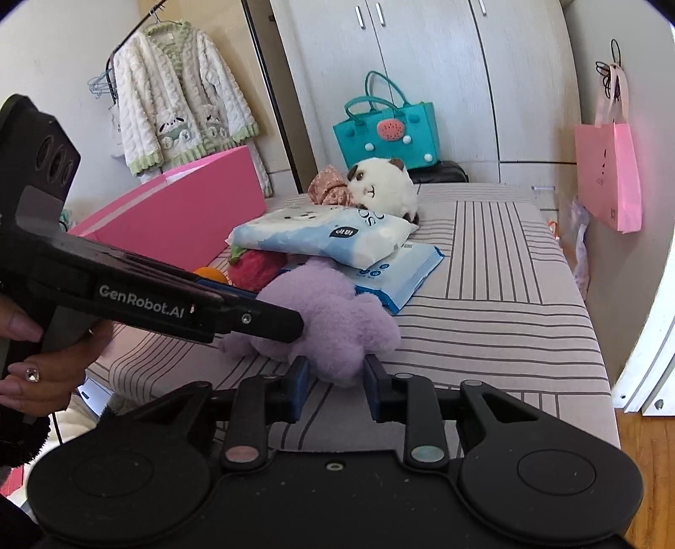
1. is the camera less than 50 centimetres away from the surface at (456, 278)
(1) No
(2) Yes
2
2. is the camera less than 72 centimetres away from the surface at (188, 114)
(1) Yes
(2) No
2
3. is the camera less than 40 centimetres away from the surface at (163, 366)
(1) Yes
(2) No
1
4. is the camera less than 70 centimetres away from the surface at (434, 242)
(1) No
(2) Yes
2
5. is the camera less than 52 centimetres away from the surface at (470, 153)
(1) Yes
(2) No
2
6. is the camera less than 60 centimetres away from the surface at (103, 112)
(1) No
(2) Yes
1
